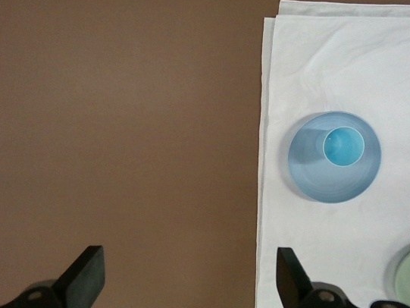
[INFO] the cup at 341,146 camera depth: 61.4 centimetres
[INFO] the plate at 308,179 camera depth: 63.7 centimetres
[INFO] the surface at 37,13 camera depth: 63.0 centimetres
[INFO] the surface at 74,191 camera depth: 68.3 centimetres
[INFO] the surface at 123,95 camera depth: 64.5 centimetres
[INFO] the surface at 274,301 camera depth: 69.2 centimetres
